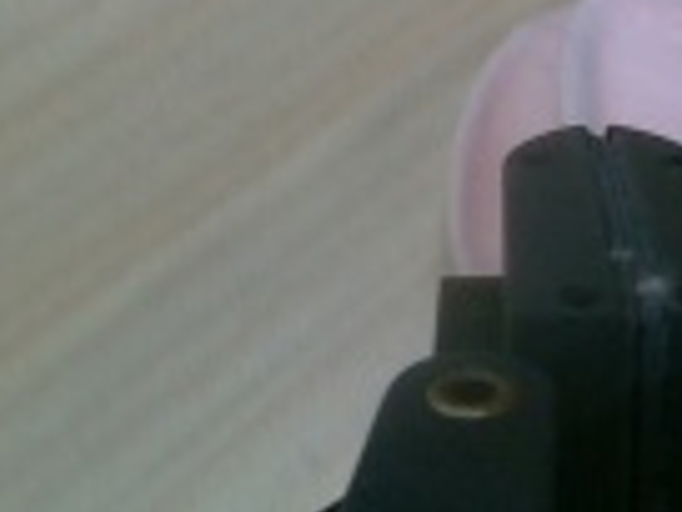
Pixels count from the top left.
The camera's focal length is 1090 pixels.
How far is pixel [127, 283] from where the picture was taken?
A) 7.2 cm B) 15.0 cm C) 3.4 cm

B) 15.0 cm

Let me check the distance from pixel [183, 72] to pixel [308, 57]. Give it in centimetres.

1.8 cm

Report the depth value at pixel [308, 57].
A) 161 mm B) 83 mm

A) 161 mm

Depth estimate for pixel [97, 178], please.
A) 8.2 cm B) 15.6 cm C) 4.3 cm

B) 15.6 cm

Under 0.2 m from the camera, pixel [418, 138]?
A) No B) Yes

B) Yes

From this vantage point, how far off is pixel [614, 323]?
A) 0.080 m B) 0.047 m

A) 0.080 m

